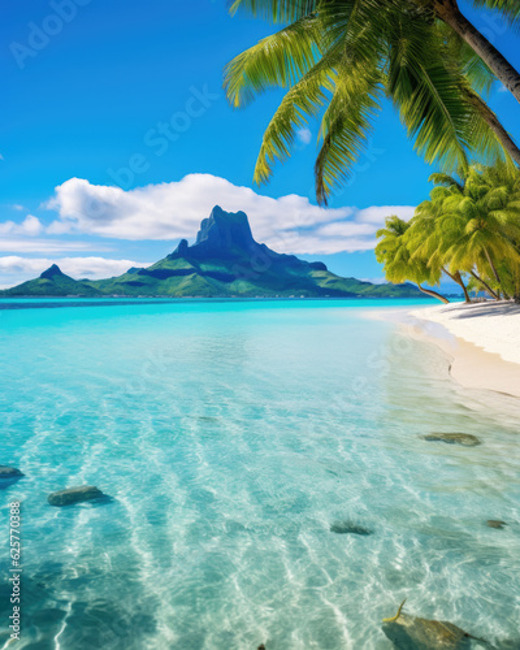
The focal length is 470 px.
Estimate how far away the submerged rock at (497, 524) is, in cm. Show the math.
Endpoints: (486, 522), (505, 525)
Physical size ≈ 16.8 cm
Size in the image = sqrt((505 - 486)^2 + (525 - 522)^2) = 19 px
Distance from the camera = focal length * physical size / size in the image = 470 * 16.8 / 19 = 415.6 cm
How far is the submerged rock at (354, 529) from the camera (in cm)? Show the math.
Endpoints: (330, 528), (373, 531)
Physical size ≈ 36.9 cm
Size in the image = sqrt((373 - 330)^2 + (531 - 528)^2) = 43 px
Distance from the camera = focal length * physical size / size in the image = 470 * 36.9 / 43 = 403.3 cm
